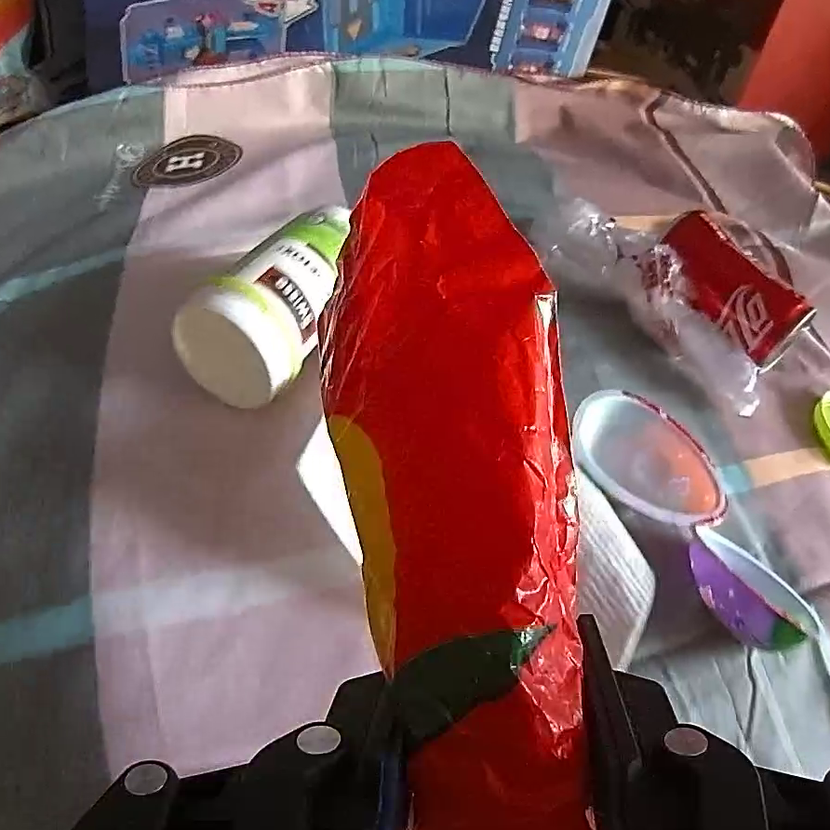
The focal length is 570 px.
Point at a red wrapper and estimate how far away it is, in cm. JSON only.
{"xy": [443, 394], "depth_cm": 8.8}
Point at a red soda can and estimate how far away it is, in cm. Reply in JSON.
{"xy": [753, 301], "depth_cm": 27.4}
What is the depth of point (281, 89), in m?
0.33
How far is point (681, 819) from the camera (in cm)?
6.4
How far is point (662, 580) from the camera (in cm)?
21.9
